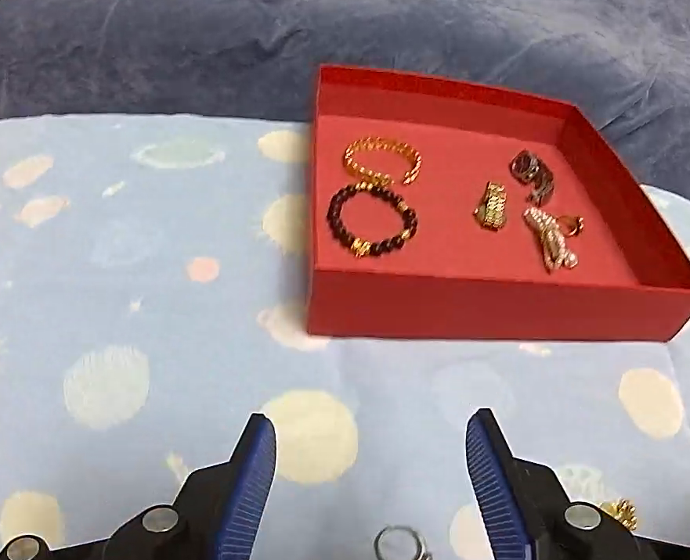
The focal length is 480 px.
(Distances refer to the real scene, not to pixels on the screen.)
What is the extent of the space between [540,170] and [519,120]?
68mm

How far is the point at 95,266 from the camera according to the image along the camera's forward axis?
0.866 feet

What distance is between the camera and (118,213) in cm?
29.6

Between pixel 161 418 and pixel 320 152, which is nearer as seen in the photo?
pixel 161 418

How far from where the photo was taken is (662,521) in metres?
0.186

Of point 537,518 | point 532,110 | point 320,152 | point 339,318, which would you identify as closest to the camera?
point 537,518

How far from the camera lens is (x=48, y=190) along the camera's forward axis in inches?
12.13

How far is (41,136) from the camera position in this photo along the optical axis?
0.359 m

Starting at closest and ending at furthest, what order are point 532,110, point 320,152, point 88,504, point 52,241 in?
point 88,504
point 52,241
point 320,152
point 532,110

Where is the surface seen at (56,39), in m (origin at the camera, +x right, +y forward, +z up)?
(-0.554, 0.725, 0.464)

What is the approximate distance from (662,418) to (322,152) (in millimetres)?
300

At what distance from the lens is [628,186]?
0.322 metres

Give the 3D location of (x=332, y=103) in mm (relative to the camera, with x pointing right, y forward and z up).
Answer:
(-12, 397, 151)

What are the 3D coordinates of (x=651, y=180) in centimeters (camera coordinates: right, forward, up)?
(60.4, 81.4, 20.8)

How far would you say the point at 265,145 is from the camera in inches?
14.43

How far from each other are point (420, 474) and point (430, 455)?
11mm

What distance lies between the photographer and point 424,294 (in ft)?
0.738

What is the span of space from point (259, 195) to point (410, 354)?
152 millimetres

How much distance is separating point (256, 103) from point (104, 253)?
2.037ft

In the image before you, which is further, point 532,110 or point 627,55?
point 627,55

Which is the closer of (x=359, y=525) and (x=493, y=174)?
(x=359, y=525)

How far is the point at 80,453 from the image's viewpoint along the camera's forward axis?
18.6 centimetres

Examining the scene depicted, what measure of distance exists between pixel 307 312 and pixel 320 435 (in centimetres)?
5.9
